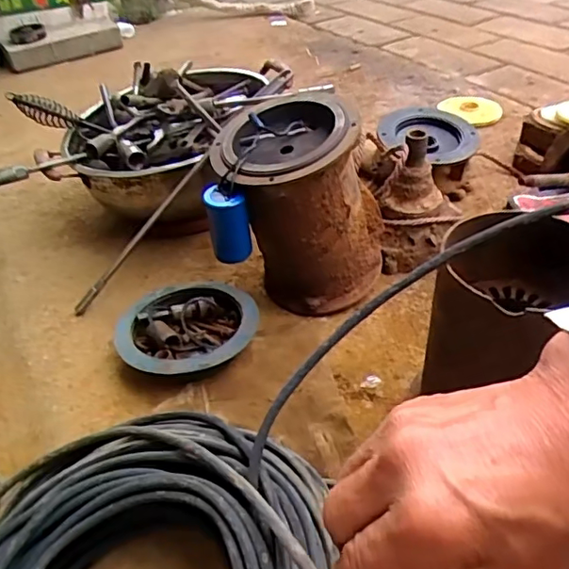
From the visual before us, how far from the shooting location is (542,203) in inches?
26.18

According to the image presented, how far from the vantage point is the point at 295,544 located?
0.329 metres

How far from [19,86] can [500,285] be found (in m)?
1.508

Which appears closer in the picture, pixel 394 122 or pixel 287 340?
pixel 287 340

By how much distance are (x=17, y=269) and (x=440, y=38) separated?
1146 millimetres

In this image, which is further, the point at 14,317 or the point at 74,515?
the point at 14,317

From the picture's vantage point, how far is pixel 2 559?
380 mm

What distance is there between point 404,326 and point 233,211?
0.759 ft

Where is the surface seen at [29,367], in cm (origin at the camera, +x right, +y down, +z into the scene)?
(-28.5, 9.3, 63.0)

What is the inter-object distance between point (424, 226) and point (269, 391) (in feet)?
0.926

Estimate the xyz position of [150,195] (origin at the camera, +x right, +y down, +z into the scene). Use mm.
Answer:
(-175, -116, 734)

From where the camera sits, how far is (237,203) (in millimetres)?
523

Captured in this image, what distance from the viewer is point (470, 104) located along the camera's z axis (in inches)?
40.41

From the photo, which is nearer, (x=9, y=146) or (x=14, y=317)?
(x=14, y=317)

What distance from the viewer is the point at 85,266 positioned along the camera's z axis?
2.572 feet

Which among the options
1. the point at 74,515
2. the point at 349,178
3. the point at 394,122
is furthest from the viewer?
the point at 394,122

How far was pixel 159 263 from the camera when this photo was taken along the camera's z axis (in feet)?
2.515

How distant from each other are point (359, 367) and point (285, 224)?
6.55 inches

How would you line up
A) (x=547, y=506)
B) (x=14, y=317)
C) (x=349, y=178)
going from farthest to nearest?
(x=14, y=317) → (x=349, y=178) → (x=547, y=506)

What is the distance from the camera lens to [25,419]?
586 millimetres

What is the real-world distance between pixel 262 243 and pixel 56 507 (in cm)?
32.9

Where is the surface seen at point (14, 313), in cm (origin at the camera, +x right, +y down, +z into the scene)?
(-34.1, 3.6, 71.2)

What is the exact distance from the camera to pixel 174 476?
0.398m
